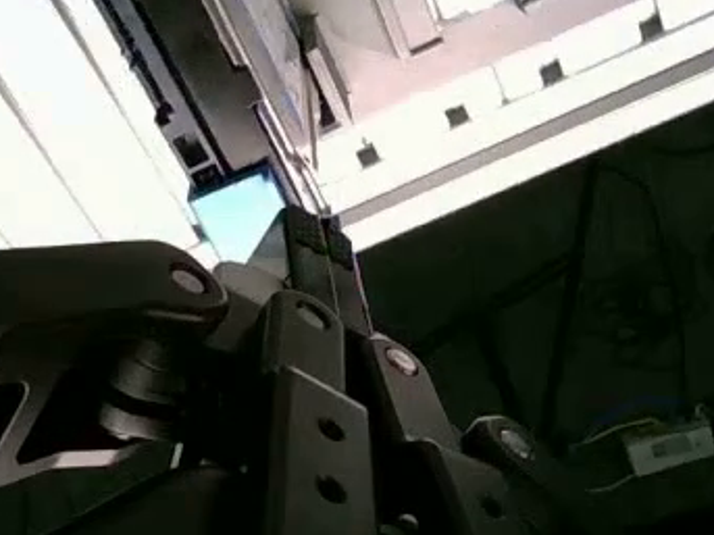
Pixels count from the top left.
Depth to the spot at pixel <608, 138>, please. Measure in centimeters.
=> 36.3
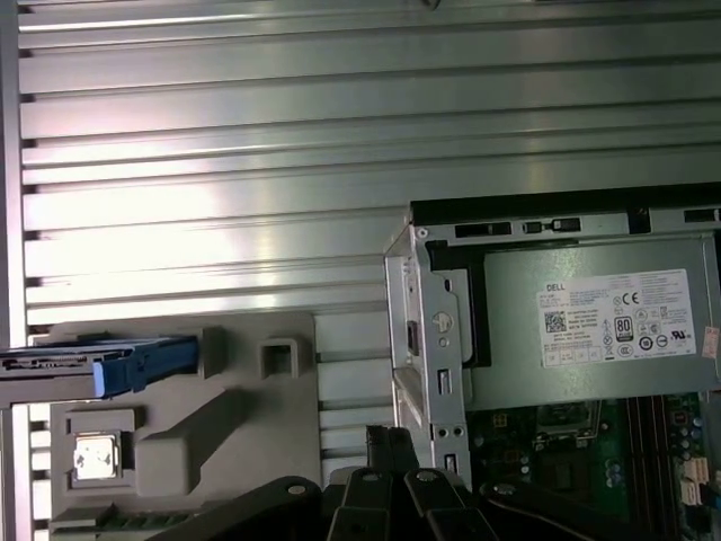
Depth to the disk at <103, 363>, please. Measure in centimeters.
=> 20.6
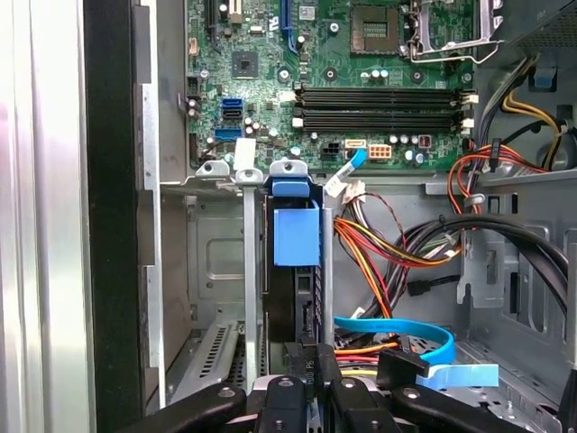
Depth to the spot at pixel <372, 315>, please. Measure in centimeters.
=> 27.1
